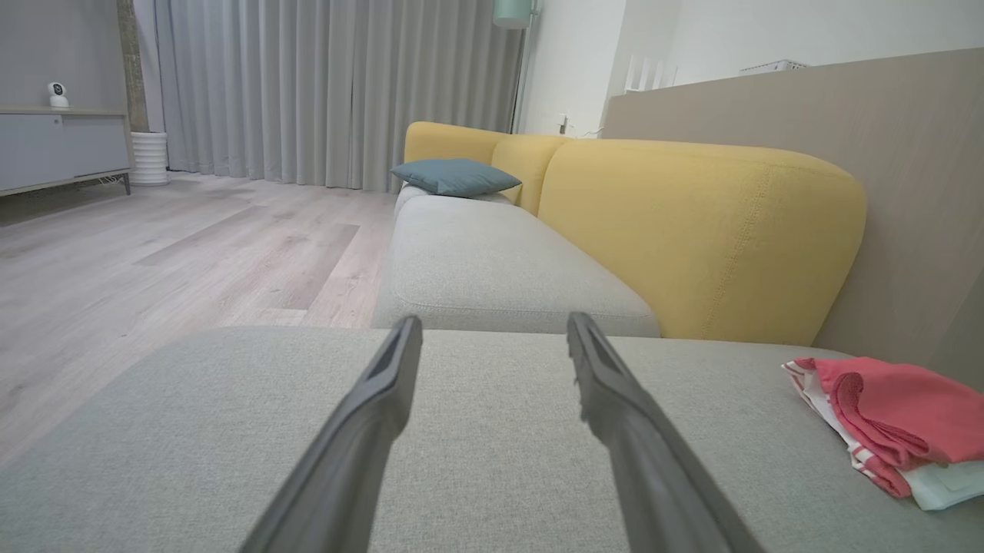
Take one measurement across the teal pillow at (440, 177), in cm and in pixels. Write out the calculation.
Physical size ≈ 57.0 cm
Opposite edges: (399, 177), (515, 177)
Size in pixels = 515 − 399 = 116 px
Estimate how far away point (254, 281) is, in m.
1.41
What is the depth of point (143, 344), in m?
0.95
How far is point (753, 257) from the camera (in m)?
0.66
